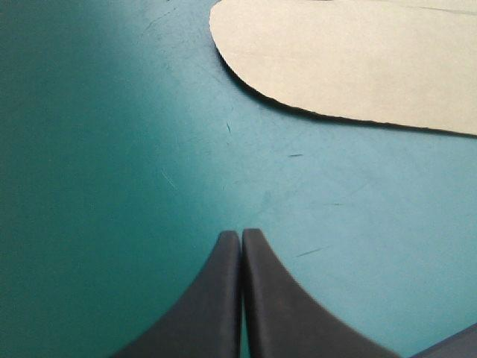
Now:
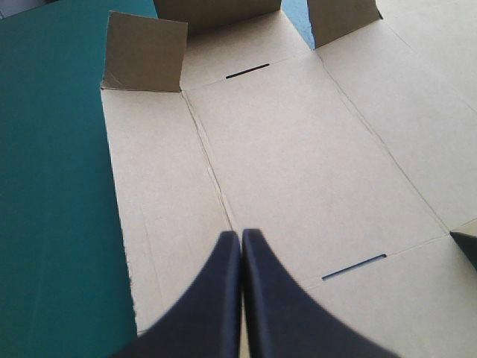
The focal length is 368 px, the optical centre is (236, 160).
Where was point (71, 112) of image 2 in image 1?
out of view
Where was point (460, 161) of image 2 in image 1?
out of view
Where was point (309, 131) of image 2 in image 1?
out of view
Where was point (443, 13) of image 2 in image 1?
out of view
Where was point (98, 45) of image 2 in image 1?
out of view
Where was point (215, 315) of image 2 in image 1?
on the gripper
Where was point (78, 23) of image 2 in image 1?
out of view
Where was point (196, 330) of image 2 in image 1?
on the gripper
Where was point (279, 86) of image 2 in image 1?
out of view
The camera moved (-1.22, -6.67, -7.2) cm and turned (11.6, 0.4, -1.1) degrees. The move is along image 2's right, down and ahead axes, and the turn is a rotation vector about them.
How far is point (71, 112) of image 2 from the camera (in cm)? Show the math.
In image 1: out of view, so can't triangulate
Estimated depth ≈ 47.2 cm
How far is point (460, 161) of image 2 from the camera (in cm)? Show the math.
In image 1: out of view, so can't triangulate
Estimated depth ≈ 36.6 cm
